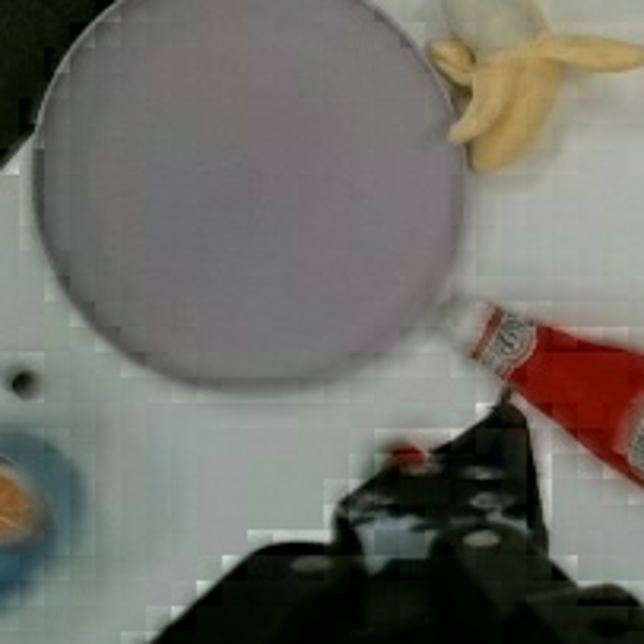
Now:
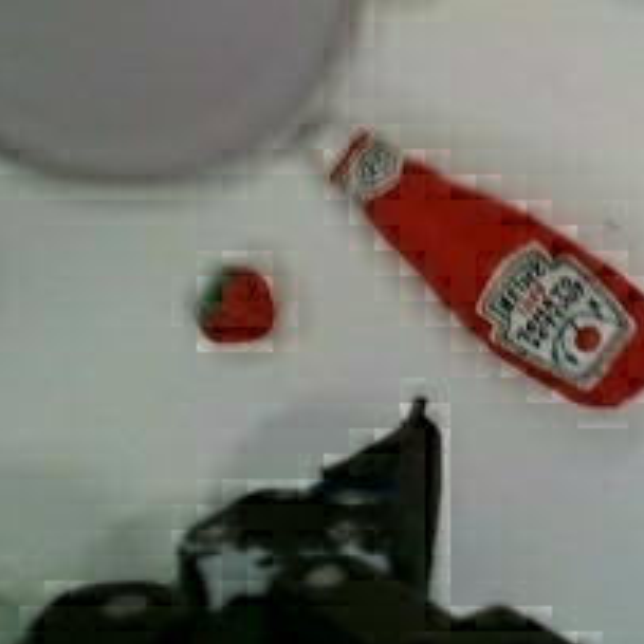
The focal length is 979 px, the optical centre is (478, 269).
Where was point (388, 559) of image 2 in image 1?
on the gripper
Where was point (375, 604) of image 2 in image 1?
on the gripper
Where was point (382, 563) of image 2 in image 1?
on the gripper
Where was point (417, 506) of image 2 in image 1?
on the gripper
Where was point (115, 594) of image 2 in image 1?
on the gripper
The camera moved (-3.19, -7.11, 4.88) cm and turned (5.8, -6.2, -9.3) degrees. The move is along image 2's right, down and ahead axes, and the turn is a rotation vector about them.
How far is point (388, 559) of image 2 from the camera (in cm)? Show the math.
Match in image 1: it moves with the camera, so can't triangulate
Depth by eye ≈ 10.9 cm
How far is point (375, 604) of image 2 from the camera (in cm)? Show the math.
Match in image 1: it moves with the camera, so can't triangulate
Depth by eye ≈ 9.7 cm
